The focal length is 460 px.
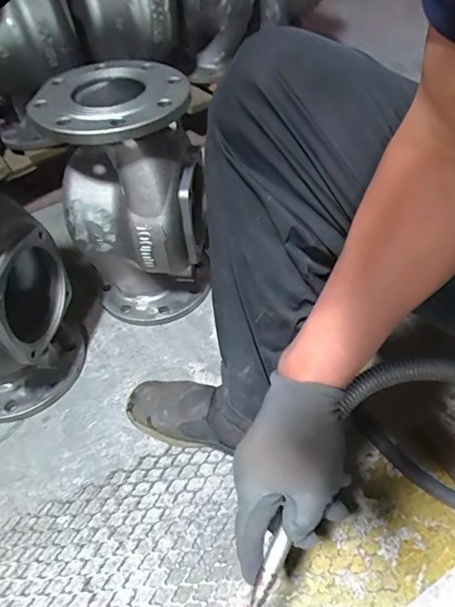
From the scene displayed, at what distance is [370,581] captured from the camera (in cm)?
53.2

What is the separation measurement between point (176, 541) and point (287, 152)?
0.47m

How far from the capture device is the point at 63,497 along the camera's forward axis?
2.006 ft

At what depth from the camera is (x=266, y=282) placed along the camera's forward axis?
0.47 metres

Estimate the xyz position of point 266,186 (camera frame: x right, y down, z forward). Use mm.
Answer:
(36, -108, 421)

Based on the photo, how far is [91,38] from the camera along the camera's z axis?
36.85 inches

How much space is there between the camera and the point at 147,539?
1.873 feet

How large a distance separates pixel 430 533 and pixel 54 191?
3.248 feet

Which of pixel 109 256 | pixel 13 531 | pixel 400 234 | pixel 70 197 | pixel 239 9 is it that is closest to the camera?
pixel 400 234

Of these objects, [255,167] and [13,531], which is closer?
[255,167]

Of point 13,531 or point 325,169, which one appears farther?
point 13,531

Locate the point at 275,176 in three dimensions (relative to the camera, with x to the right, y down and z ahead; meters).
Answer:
(0.044, -0.117, 0.418)

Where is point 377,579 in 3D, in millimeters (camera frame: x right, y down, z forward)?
(175, 322, 533)

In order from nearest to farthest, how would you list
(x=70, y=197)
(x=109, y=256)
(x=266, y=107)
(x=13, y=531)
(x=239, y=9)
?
(x=266, y=107) < (x=13, y=531) < (x=70, y=197) < (x=109, y=256) < (x=239, y=9)

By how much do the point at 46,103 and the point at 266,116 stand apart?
33.7 cm

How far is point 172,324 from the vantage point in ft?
2.67

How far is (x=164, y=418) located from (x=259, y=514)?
11.35 inches

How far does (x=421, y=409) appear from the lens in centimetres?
68.1

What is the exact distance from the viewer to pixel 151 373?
746mm

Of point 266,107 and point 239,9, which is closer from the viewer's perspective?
point 266,107

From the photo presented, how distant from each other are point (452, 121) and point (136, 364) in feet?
1.95

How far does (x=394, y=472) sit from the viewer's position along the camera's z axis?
61.7 centimetres

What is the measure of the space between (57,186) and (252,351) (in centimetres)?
76.0
